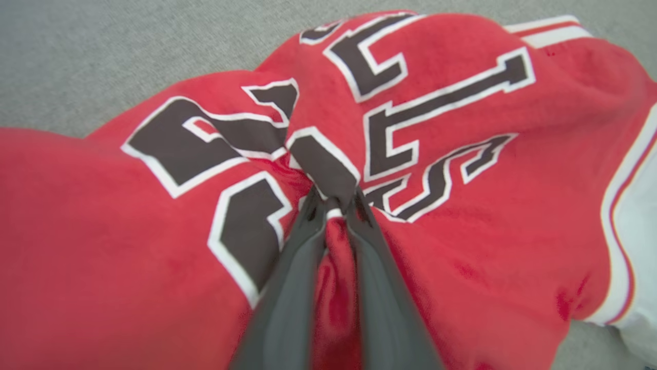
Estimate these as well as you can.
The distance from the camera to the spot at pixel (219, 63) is 129 mm.
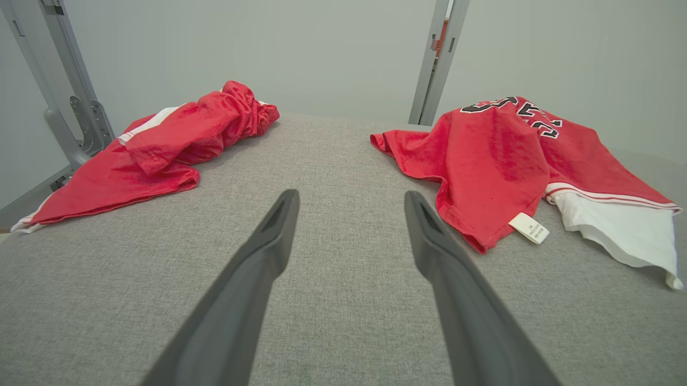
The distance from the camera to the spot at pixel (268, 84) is 759 mm.
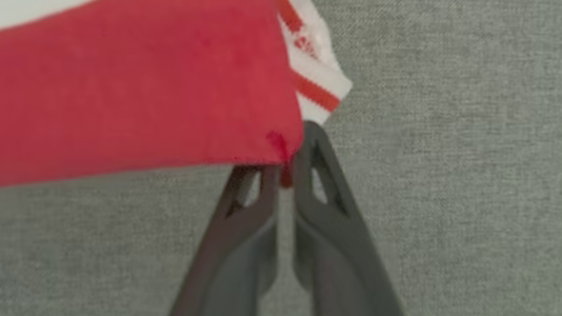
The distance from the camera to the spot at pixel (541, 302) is 167 mm.
